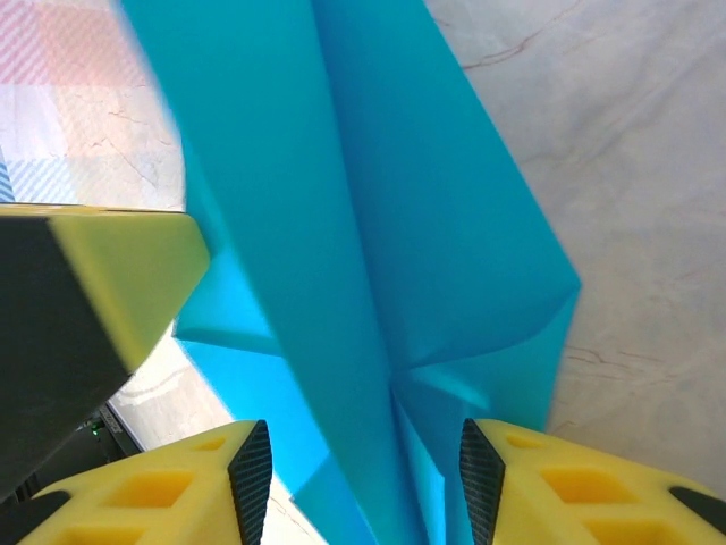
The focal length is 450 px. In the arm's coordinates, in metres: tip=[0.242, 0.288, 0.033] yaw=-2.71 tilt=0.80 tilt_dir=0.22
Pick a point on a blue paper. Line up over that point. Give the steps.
Blue paper: pixel (383, 300)
Where the gripper would land: (427, 400)
Error right in the image ≈ -0.013 m
Error up in the image ≈ 0.022 m
Image right, in the arm's axes = (cos(yaw), sin(yaw)) = (cos(-2.71), sin(-2.71)) = (-0.908, -0.418)
Image up, in the arm's axes = (-sin(yaw), cos(yaw)) = (0.418, -0.908)
Move = error right * image right + error up * image up = -0.013 * (-0.908, -0.418) + 0.022 * (0.418, -0.908) = (0.021, -0.015) m
Target = tip + move = (0.242, 0.288) + (0.021, -0.015) = (0.263, 0.273) m
Distance to move = sqrt(0.021^2 + (-0.015)^2) = 0.026 m
Already lined up (within 0.02 m)? 0.026 >= 0.02, so no
